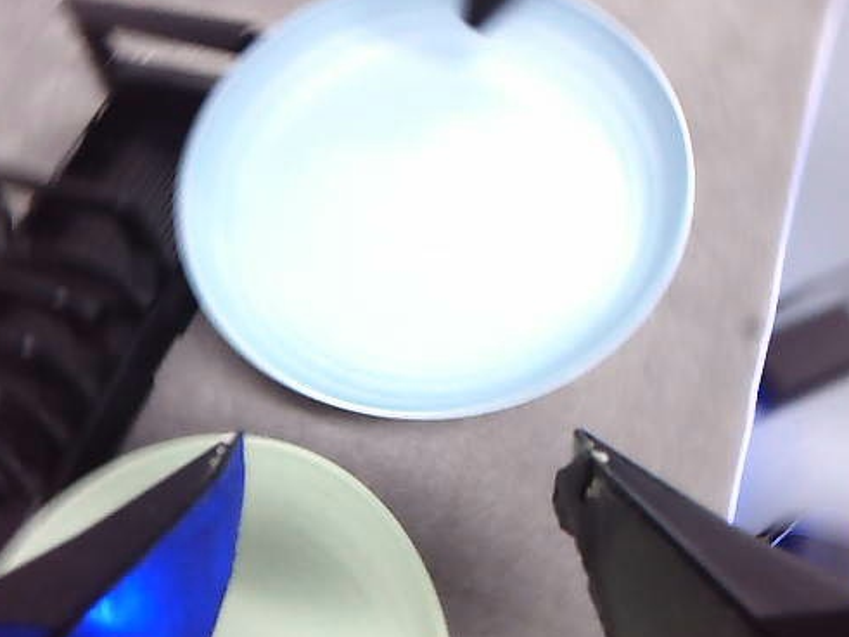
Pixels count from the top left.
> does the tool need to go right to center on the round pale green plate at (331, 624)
No
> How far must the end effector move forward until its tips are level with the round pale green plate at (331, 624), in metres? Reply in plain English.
About 0.135 meters, forward only.
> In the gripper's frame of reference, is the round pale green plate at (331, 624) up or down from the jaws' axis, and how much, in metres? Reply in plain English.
Shift 0.160 meters down.
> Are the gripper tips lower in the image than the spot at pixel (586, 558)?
No.
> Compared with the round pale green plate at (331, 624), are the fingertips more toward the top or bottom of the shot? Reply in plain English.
The fingertips are closer to the top edge than the round pale green plate at (331, 624).
